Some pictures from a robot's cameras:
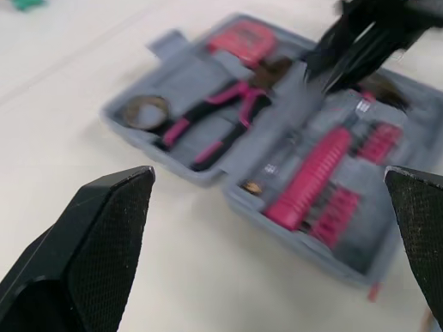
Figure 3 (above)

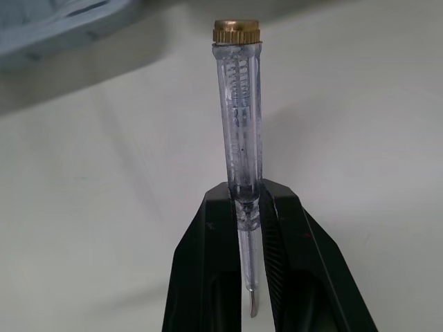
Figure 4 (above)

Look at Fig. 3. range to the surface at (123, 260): 0.08 metres
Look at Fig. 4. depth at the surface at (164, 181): 0.12 metres
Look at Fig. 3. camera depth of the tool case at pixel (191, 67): 0.33 metres
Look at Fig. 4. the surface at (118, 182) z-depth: 0.12 metres
